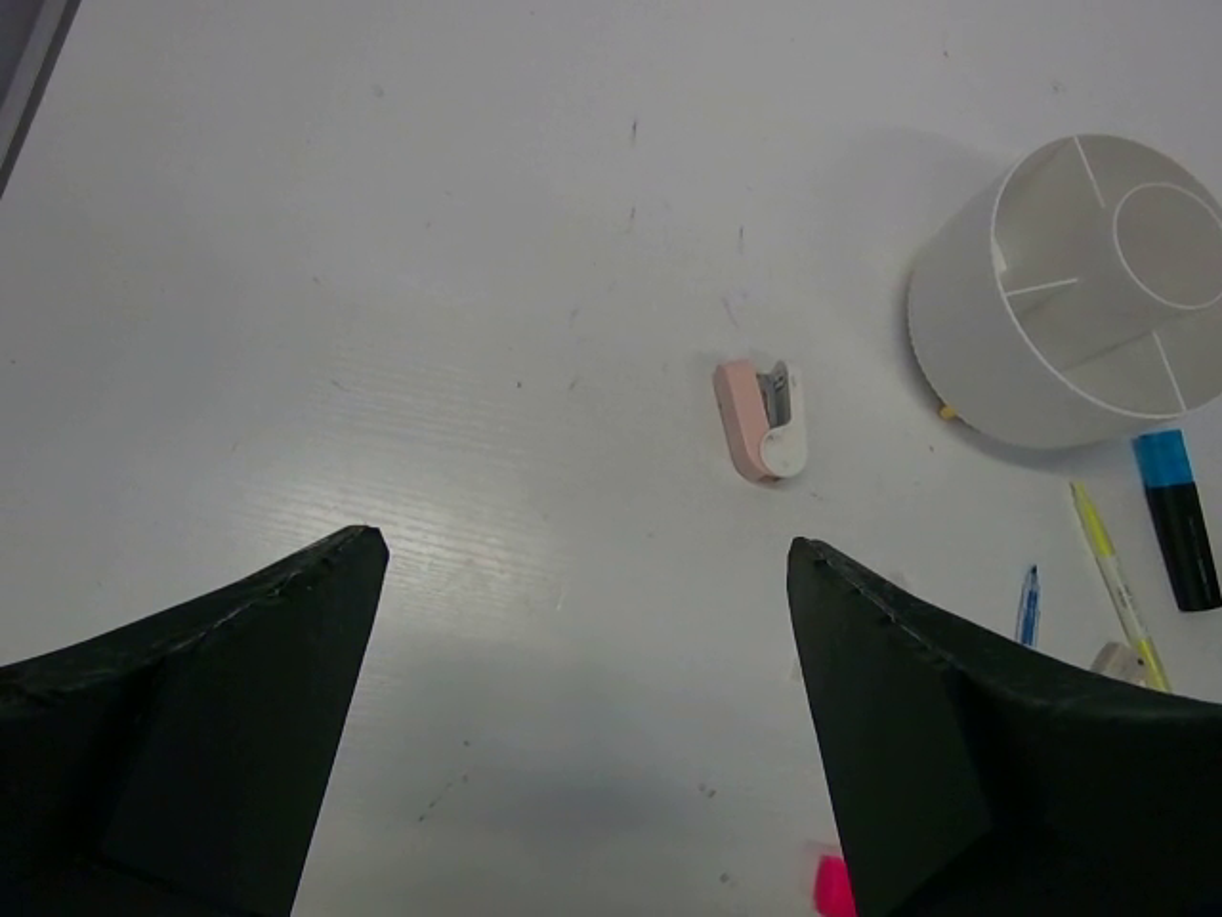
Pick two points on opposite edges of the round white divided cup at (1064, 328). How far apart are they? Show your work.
Real size ≈ 15.2 cm
Endpoints: (1064, 138), (1064, 446)
Size in pixels = 446 − 138 = 308 px
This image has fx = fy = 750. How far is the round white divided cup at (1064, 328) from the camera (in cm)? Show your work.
Depth = focal length × real size / size in pixels = 750 × 15.2 / 308 = 37.0 cm
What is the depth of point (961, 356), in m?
0.377
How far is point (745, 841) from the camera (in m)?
0.360
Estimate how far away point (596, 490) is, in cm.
38.1
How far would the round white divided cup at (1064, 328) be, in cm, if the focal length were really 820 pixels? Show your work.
Depth = focal length × real size / size in pixels = 820 × 15.2 / 308 = 40.5 cm
